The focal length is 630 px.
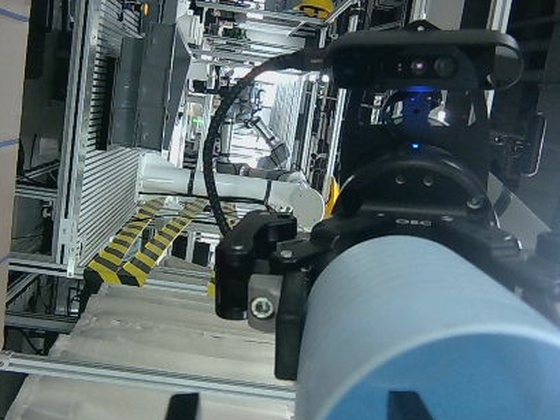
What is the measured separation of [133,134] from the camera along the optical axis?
207.7 cm

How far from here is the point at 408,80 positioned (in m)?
0.287

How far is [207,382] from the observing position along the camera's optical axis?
1.385 meters

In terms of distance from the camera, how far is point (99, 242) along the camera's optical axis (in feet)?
7.621

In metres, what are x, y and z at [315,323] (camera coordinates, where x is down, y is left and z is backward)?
(0.032, -0.010, -0.182)

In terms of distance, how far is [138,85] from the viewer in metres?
2.058

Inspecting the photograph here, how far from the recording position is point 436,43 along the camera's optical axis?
280 mm

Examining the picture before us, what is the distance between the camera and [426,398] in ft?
0.550

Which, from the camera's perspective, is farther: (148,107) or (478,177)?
(148,107)

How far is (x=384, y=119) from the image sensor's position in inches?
11.66

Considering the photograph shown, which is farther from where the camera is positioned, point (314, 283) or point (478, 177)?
point (478, 177)

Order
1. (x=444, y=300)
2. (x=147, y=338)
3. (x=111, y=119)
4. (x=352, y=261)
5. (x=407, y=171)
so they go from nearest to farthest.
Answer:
(x=444, y=300) < (x=352, y=261) < (x=407, y=171) < (x=111, y=119) < (x=147, y=338)

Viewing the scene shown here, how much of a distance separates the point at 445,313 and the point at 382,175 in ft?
0.460

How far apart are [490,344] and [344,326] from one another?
0.123 ft

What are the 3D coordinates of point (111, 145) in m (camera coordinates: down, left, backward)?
(-0.215, 0.562, -2.090)

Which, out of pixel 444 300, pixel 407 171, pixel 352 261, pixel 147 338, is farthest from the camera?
pixel 147 338

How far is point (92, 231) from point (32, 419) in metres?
0.705

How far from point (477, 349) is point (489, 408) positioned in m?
0.015

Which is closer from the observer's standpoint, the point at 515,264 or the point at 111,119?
the point at 515,264

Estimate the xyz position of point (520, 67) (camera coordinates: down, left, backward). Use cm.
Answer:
(-6.3, -10.6, -28.6)

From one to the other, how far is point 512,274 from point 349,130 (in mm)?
113

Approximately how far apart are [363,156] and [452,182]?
0.045m

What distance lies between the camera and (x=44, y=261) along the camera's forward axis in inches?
75.51
